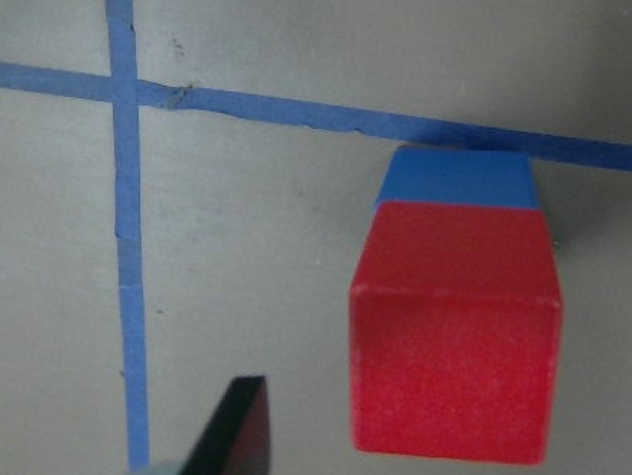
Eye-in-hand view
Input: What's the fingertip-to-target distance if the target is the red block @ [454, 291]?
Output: 25 mm
